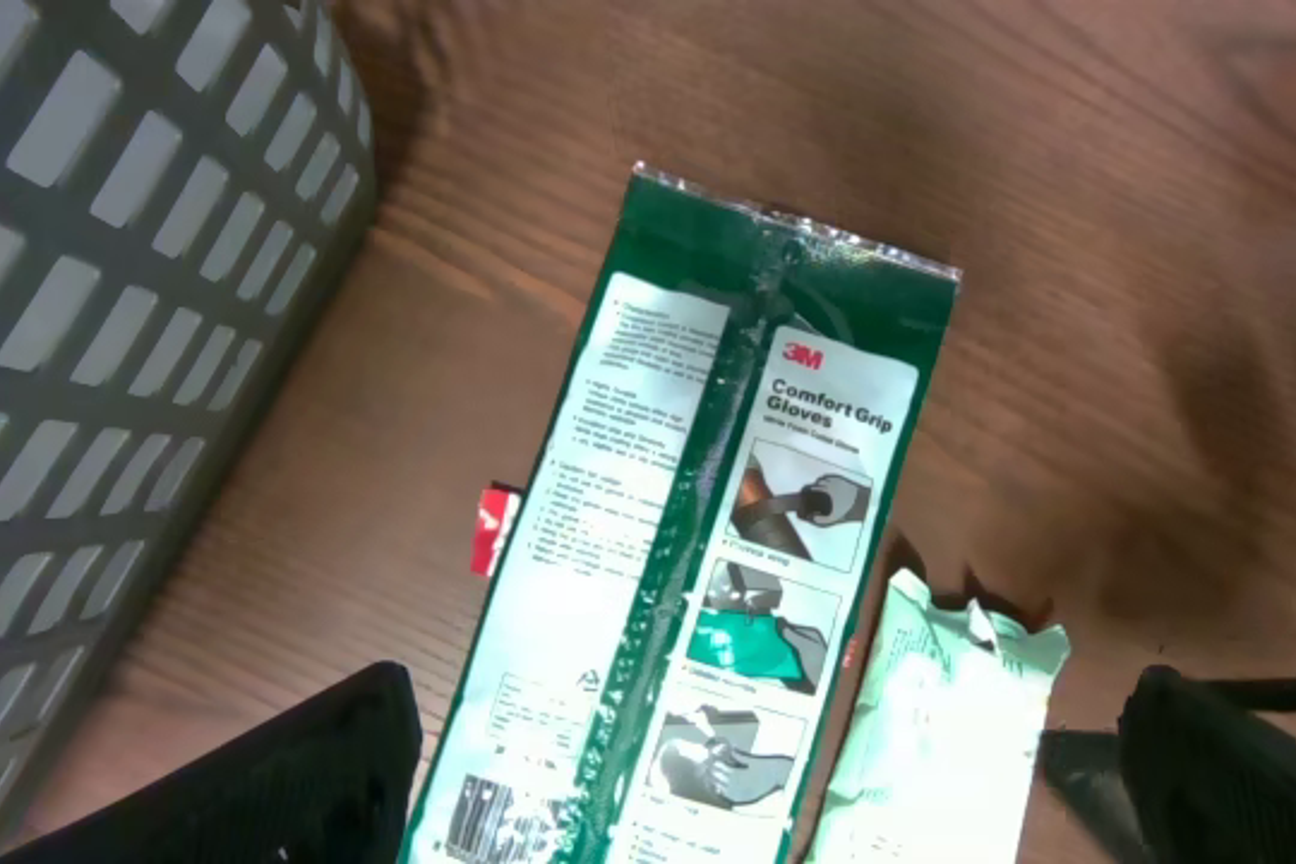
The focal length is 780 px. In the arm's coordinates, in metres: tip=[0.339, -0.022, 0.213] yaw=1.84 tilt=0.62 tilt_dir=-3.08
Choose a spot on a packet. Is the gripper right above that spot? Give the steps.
Packet: pixel (690, 553)
Going straight down, the gripper lands at: (681, 604)
Offset right in the picture ≈ 0.003 m
Offset up in the picture ≈ 0.019 m
Picture right, in the arm's axes = (cos(yaw), sin(yaw)) = (cos(1.84), sin(1.84)) = (-0.266, 0.964)
Picture up, in the arm's axes = (-sin(yaw), cos(yaw)) = (-0.964, -0.266)
Move = offset right · picture right + offset up · picture up = 0.003 · (-0.266, 0.964) + 0.019 · (-0.964, -0.266) = (-0.019, -0.002) m
New position = tip + move = (0.339, -0.022) + (-0.019, -0.002) = (0.320, -0.024) m
Distance to move = √((-0.019)² + (-0.002)²) = 0.019 m
Lined up (within 0.02 m)? 0.019 < 0.02, so yes
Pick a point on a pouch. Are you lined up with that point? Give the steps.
Pouch: pixel (939, 730)
Going straight down, the gripper lands at: (681, 604)
Offset right in the picture ≈ 0.098 m
Offset up in the picture ≈ -0.048 m
Picture right, in the arm's axes = (cos(yaw), sin(yaw)) = (cos(1.84), sin(1.84)) = (-0.266, 0.964)
Picture up, in the arm's axes = (-sin(yaw), cos(yaw)) = (-0.964, -0.266)
Move = offset right · picture right + offset up · picture up = 0.098 · (-0.266, 0.964) + (-0.048) · (-0.964, -0.266) = (0.020, 0.107) m
New position = tip + move = (0.339, -0.022) + (0.020, 0.107) = (0.359, 0.085) m
Distance to move = √(0.020² + 0.107²) = 0.109 m
Lined up (within 0.02 m)? 0.109 ≥ 0.02, so no
